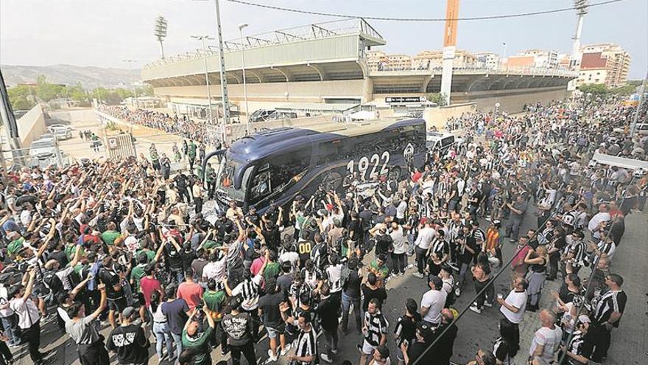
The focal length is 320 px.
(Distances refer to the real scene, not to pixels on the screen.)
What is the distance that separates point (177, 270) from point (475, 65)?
147ft

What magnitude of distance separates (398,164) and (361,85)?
27.1m

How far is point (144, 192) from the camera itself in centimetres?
1010

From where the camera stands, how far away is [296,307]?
4602 mm

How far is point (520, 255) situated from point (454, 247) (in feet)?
4.37

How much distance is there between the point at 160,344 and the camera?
16.5ft

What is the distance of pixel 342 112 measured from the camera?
37031mm

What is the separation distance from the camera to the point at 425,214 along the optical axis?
10.1m

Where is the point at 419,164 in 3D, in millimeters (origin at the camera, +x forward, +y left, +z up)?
(16594, -4949, 917)

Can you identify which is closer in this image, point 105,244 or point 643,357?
point 643,357

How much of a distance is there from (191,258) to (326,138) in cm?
715

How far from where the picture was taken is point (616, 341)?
550cm

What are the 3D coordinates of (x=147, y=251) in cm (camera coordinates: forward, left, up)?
(595, 328, -129)

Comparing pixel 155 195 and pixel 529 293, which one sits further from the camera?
pixel 155 195

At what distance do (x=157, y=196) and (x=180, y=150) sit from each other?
1497 cm

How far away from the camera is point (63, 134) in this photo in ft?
124

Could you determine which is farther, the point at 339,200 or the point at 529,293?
the point at 339,200

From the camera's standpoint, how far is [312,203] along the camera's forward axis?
10.6m

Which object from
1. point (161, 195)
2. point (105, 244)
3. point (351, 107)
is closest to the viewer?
point (105, 244)

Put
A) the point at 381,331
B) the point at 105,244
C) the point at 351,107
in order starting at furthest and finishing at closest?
the point at 351,107, the point at 105,244, the point at 381,331

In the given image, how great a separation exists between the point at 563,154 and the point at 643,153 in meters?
3.18

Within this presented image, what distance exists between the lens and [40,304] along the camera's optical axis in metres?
5.16

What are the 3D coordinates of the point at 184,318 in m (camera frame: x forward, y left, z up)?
(4.64, 2.02, -1.98)
